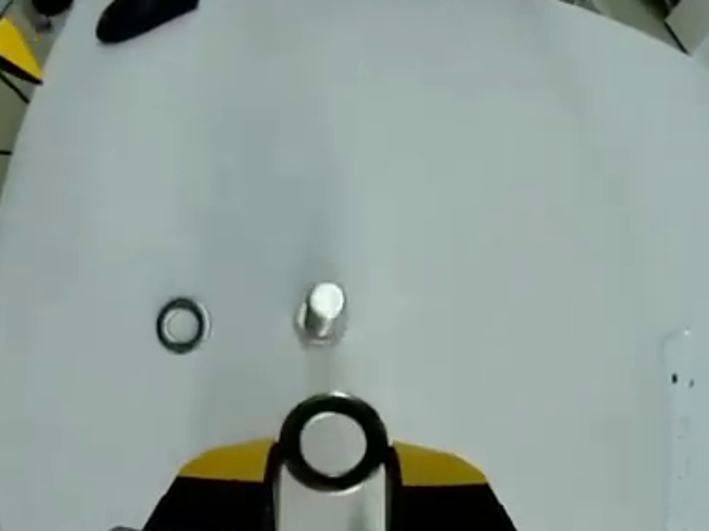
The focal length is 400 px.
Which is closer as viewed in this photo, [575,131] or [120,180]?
[120,180]

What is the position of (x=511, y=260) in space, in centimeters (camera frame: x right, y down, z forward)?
(11.4, -0.4, 27.3)

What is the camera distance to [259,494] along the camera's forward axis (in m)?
0.072

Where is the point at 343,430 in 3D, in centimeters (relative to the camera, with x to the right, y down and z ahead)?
(-0.5, 10.0, 22.5)

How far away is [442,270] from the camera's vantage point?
0.865 ft

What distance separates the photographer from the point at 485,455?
0.756ft

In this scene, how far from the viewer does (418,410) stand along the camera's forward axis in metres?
0.234

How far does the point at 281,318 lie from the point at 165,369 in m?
0.081

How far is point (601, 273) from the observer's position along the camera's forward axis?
0.927 feet

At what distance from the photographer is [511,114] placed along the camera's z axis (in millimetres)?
317

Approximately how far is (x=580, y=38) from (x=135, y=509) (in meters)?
0.647

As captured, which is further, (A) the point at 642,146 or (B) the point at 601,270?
(A) the point at 642,146

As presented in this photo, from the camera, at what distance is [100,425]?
0.666 ft

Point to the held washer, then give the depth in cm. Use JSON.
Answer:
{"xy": [333, 444], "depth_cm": 22.2}

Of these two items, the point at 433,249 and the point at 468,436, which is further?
the point at 433,249

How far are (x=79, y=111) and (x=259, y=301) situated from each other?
9.48 inches

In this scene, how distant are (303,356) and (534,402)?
0.529 ft

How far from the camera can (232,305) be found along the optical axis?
239 mm
